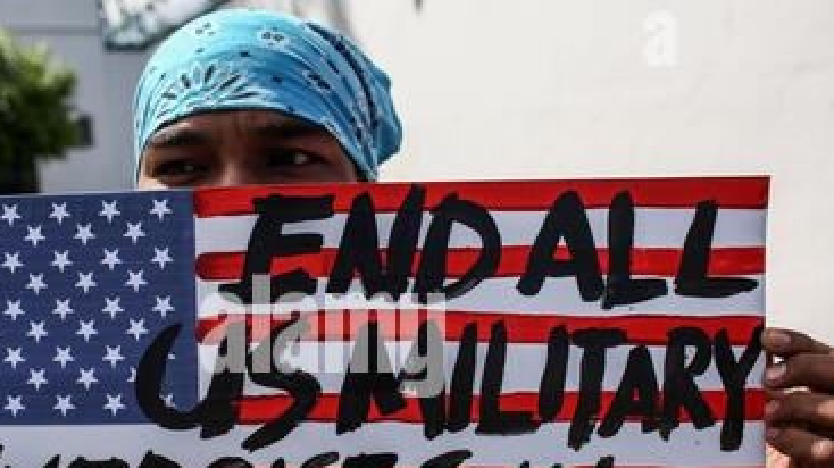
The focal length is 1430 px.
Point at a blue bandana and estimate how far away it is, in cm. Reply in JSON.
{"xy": [269, 80], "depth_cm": 115.4}
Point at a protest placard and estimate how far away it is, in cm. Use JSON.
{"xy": [332, 430], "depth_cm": 102.3}
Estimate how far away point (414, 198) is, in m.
1.007
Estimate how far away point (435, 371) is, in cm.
102.0
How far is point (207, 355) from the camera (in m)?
1.023
